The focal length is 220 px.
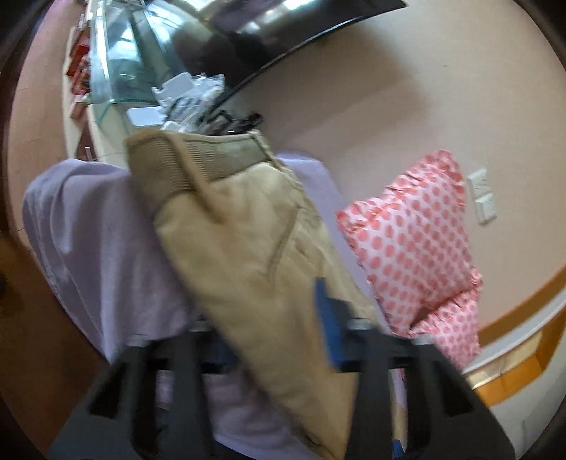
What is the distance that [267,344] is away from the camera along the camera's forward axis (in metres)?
0.092

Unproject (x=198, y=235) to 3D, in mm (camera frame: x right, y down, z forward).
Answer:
(-36, 2, 90)

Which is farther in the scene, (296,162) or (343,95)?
(343,95)

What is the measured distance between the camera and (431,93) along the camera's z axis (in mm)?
459

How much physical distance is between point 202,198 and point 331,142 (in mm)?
618

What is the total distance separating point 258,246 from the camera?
0.131 metres

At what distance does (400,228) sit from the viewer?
0.480m

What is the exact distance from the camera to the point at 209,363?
0.070 meters

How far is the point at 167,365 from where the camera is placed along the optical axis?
6.6cm

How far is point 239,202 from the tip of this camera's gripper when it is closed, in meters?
0.060

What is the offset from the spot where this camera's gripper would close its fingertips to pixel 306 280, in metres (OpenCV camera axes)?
(0.018, 0.001, 0.027)

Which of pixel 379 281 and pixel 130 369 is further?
pixel 379 281

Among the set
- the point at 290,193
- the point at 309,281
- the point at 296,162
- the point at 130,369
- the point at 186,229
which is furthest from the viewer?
the point at 296,162

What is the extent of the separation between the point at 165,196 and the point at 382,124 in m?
0.669

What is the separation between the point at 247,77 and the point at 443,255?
2.463 ft

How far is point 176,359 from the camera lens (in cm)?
6.2

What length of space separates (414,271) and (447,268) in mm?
162

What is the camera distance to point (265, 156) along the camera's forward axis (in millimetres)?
208

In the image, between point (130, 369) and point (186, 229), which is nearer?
point (130, 369)

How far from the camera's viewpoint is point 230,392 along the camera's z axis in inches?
3.82

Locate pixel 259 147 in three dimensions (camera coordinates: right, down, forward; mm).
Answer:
(-23, -85, 206)

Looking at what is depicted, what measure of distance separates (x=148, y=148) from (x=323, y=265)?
0.171m

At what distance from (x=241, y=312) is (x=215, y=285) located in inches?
0.66

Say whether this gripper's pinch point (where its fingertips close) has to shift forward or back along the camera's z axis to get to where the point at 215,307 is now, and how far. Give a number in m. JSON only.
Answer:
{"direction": "back", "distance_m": 0.045}

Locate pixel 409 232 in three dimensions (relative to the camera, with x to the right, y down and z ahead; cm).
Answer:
(32.0, 0.2, 48.4)

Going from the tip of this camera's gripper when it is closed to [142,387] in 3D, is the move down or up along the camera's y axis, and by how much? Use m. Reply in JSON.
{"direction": "down", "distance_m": 0.018}

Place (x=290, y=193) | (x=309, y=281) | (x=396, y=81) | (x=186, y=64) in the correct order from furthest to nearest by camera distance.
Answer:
(x=396, y=81)
(x=186, y=64)
(x=290, y=193)
(x=309, y=281)
